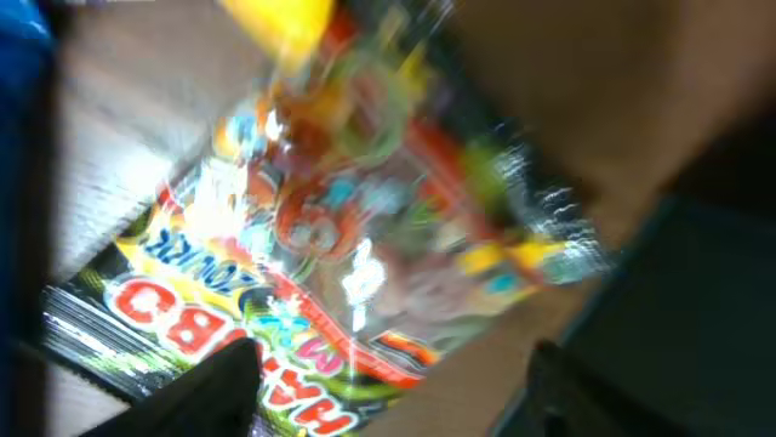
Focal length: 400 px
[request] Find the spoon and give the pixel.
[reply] I can't spot any spoon.
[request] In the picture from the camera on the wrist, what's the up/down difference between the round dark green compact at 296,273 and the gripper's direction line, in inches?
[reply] I can't find the round dark green compact in this picture.
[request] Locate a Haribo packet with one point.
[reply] 364,242
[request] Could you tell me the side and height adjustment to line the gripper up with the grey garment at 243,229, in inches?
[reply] The camera can't see the grey garment from here.
